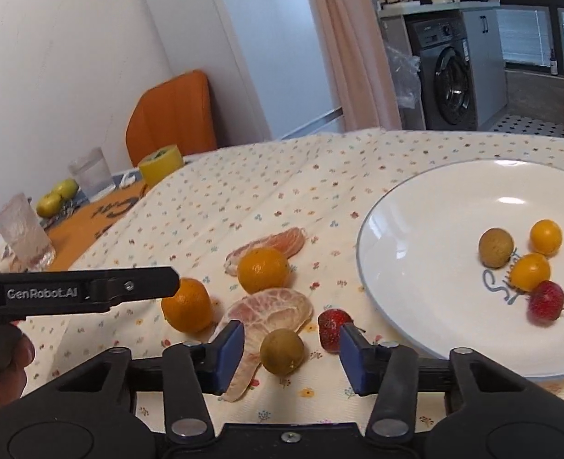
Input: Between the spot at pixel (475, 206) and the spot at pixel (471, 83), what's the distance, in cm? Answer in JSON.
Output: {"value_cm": 191.2}
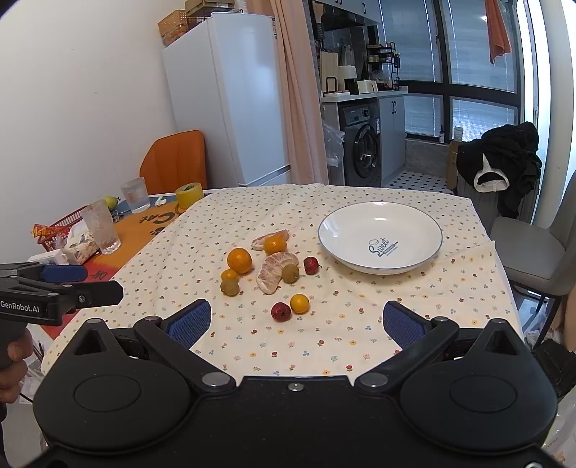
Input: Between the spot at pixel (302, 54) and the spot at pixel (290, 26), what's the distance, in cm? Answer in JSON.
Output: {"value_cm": 17.5}
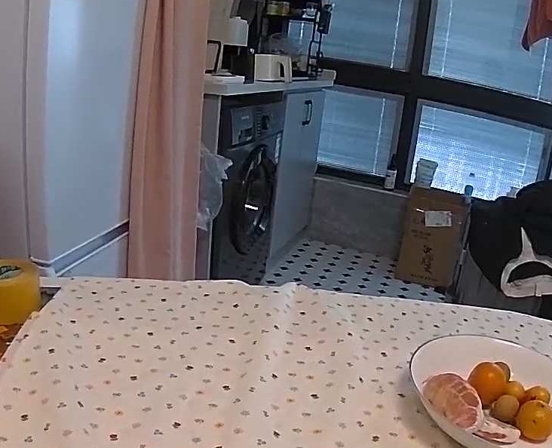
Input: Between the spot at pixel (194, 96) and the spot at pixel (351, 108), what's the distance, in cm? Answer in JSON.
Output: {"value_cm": 176.2}
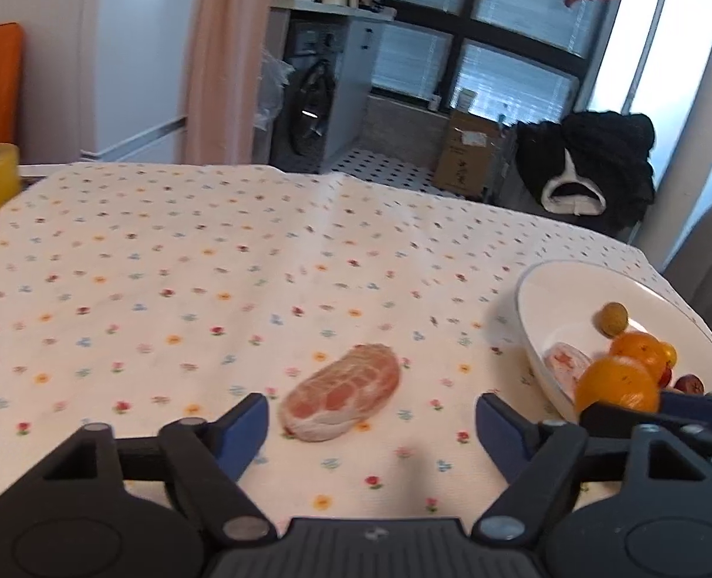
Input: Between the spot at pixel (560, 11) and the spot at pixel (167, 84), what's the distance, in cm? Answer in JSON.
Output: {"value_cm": 230.6}
